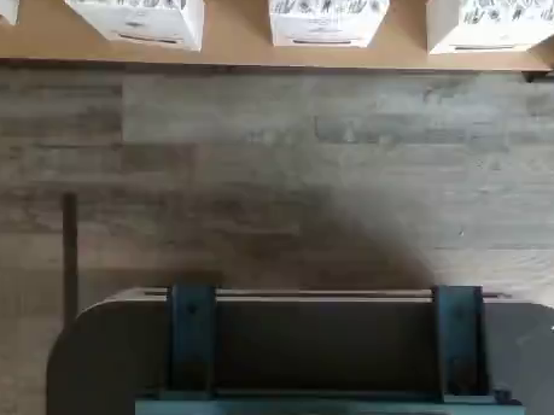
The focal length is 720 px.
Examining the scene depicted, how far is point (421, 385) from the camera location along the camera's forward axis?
66.5 centimetres

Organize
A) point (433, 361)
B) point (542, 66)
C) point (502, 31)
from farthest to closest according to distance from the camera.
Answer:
point (542, 66) > point (502, 31) > point (433, 361)

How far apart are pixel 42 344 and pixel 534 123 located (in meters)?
0.733

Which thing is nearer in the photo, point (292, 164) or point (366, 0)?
point (366, 0)

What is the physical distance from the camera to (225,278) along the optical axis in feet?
3.275

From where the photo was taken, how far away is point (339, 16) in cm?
73.9

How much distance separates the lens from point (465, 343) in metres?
0.637

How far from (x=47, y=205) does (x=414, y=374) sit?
1.880 feet

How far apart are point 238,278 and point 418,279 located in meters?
0.245

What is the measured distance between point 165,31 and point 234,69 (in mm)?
175

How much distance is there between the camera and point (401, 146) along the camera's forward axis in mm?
987

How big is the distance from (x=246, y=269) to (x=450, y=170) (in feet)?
1.011

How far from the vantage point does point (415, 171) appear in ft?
3.241

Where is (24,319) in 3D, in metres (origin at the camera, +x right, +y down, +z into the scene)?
(-0.347, 0.153, 1.007)

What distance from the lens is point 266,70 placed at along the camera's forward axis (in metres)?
0.991

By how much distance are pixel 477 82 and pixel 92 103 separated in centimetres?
52.5

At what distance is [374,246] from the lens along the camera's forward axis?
0.994 meters

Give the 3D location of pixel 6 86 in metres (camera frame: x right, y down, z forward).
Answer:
(-0.371, -0.166, 0.997)

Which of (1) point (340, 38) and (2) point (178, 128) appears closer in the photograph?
(1) point (340, 38)

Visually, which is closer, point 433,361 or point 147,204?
point 433,361

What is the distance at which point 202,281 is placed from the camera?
99.9cm

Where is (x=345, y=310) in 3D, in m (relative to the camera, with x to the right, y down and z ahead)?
(0.063, 0.094, 0.666)

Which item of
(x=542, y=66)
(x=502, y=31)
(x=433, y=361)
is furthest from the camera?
(x=542, y=66)
